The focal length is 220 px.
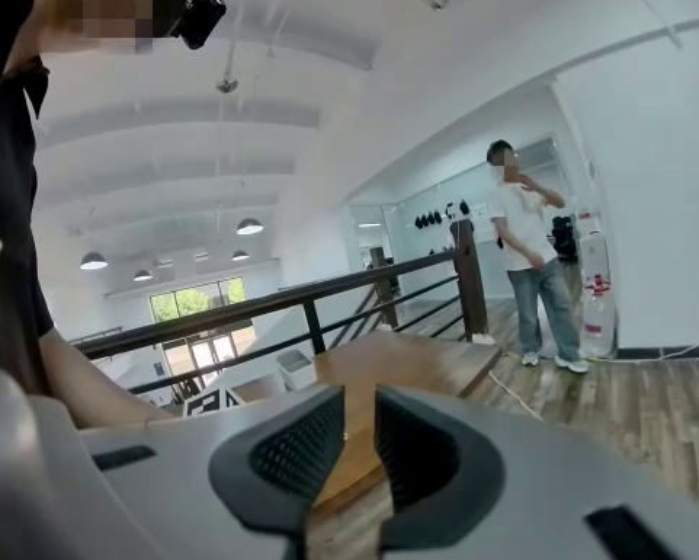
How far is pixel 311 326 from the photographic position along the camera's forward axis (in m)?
1.058

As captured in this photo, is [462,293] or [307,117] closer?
[462,293]

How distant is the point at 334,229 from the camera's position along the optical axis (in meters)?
3.962

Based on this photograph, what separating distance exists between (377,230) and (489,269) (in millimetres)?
2429

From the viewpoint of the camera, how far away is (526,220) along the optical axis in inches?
48.45

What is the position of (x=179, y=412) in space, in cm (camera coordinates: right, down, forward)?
(-53.0, 41.1, 52.9)

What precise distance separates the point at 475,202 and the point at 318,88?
10.042 ft

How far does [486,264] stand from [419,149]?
7.774 feet

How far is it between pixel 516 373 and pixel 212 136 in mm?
4790

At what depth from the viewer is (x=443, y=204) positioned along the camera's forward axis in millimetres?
3789

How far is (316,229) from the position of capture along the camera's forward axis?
14.867 feet

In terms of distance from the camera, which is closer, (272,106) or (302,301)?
(302,301)

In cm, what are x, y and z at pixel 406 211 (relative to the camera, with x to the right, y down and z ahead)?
(123.4, -149.7, 456.4)

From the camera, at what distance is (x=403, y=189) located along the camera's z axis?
170.27 inches

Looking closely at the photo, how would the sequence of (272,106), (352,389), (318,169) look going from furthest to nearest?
(318,169) > (272,106) > (352,389)

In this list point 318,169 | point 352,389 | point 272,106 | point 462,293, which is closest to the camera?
point 352,389

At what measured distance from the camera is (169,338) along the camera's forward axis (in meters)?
0.715

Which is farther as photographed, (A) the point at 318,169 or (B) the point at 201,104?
(A) the point at 318,169

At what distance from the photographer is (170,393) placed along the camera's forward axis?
12.665 feet

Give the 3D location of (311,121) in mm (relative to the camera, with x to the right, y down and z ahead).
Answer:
(-655, -2642, 3161)

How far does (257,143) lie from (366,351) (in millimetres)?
4102

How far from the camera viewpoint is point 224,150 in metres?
3.236

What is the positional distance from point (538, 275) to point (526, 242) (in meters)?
0.271
